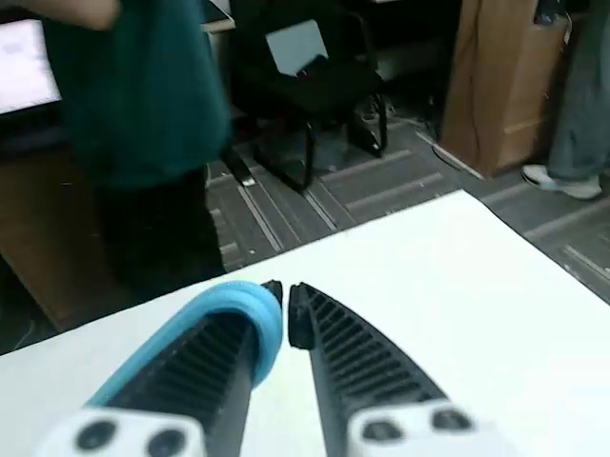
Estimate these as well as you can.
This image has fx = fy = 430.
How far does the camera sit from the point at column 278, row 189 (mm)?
2186 mm
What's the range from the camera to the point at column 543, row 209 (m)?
2.031 m
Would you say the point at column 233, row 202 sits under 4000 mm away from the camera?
yes
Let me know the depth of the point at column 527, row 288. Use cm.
53.2 cm
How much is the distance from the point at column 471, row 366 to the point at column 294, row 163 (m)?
1.983 m
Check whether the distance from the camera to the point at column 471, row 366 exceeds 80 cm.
no
